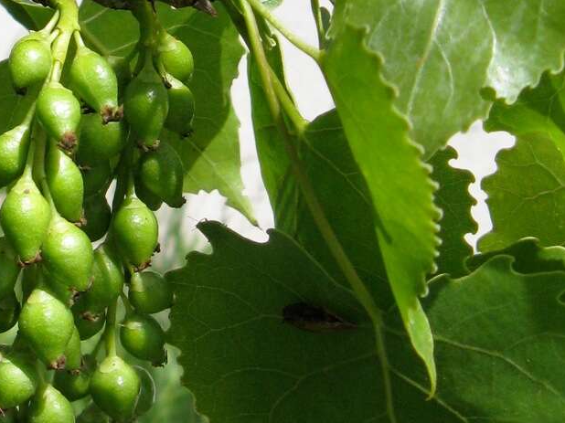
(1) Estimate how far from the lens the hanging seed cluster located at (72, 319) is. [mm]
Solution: 248
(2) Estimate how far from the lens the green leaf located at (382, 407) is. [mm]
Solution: 264
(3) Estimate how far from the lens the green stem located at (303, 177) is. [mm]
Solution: 262
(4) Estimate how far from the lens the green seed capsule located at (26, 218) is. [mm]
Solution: 243
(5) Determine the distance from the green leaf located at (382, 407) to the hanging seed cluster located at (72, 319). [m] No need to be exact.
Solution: 0.04
